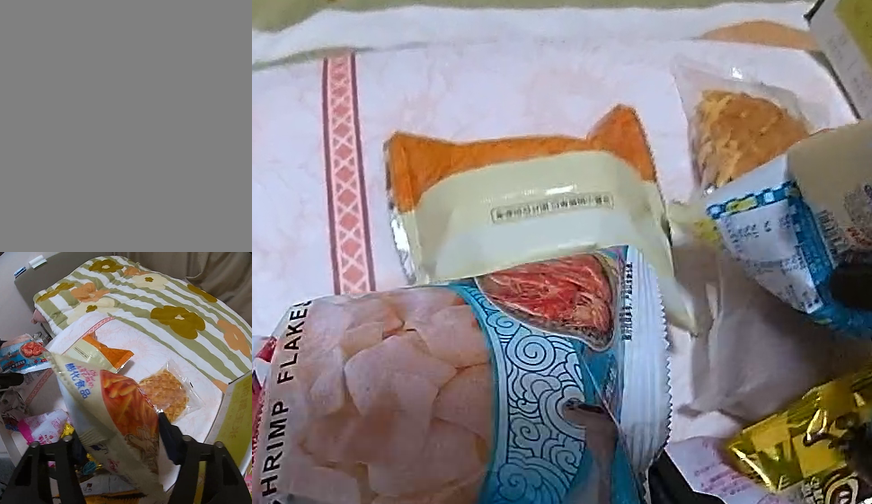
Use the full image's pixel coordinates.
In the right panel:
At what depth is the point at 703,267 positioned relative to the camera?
0.820 feet

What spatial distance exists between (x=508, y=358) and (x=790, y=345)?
6.95 inches

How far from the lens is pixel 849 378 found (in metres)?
0.21

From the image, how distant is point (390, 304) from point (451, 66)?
208 millimetres

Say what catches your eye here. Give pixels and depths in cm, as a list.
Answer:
- orange-cream packet (522, 203): 19.5 cm

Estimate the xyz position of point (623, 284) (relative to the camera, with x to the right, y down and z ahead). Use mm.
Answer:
(13, 7, 112)

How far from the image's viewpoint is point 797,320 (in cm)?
23.2

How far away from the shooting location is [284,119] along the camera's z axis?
240 millimetres

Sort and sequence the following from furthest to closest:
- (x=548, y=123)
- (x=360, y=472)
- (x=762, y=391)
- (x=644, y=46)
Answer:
(x=644, y=46) → (x=548, y=123) → (x=762, y=391) → (x=360, y=472)

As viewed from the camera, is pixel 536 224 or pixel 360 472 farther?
pixel 536 224

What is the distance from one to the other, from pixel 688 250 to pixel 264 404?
0.20 metres

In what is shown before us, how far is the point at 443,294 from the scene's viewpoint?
10.1 cm

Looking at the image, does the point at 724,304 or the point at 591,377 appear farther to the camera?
the point at 724,304

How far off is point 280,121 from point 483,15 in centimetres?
34.6

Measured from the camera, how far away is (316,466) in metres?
0.08

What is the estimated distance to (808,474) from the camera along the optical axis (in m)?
0.19

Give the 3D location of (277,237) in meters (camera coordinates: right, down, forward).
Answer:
(-0.121, -0.008, 0.216)

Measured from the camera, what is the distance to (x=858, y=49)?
0.32 meters
